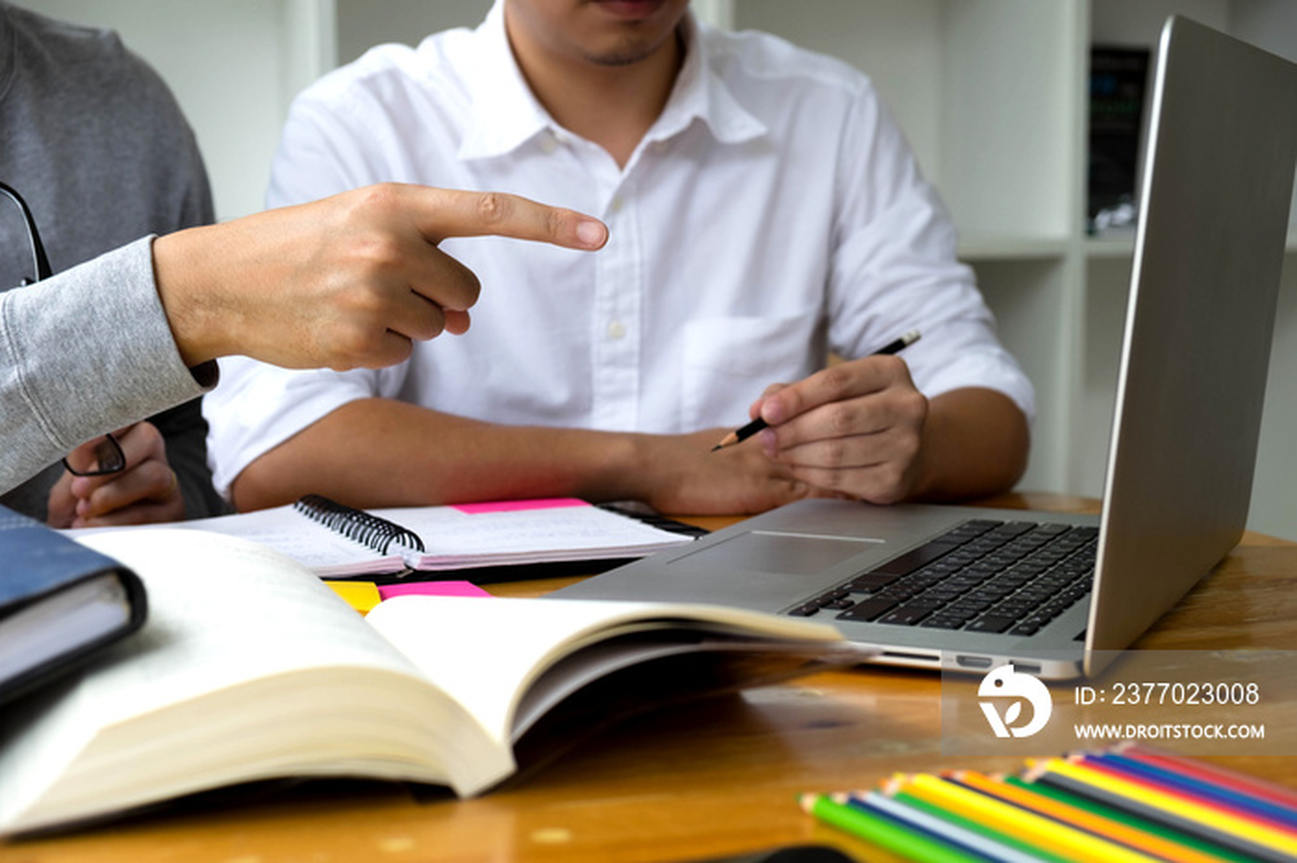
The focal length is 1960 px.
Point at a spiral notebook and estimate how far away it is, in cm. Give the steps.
Location: (449, 534)
Edge pixels: (71, 534), (699, 534)
Size in pixels = 699 - 71 = 628 px
True size ≈ 31.2 cm
Distance from the camera = focal length × true size / size in pixels = 1960 × 31.2 / 628 = 97.4 cm
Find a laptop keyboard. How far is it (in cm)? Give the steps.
Location: (971, 578)
Edge pixels: (790, 612), (1094, 560)
Size in pixels = √((1094 - 790)² + (612 - 560)²) = 308 px
True size ≈ 13.6 cm
Distance from the camera = focal length × true size / size in pixels = 1960 × 13.6 / 308 = 86.5 cm
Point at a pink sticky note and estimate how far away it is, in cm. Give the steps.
Location: (517, 506)
Edge pixels: (456, 508), (586, 502)
Size in pixels = √((586 - 456)² + (508 - 502)²) = 130 px
True size ≈ 7.3 cm
Distance from the camera = focal length × true size / size in pixels = 1960 × 7.3 / 130 = 110.1 cm
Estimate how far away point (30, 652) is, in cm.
65.5
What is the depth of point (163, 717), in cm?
64.2
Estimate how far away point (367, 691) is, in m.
0.66
